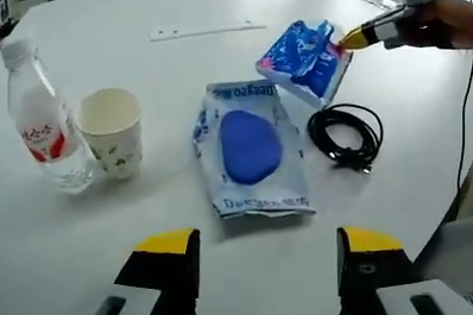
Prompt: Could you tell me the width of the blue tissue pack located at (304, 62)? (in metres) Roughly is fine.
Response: about 0.10 m

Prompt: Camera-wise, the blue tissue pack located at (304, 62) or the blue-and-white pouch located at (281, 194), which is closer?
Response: the blue-and-white pouch

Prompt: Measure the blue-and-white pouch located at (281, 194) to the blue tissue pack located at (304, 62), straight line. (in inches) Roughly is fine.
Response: about 7 in

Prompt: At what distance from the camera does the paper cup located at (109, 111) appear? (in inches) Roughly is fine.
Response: about 9 in

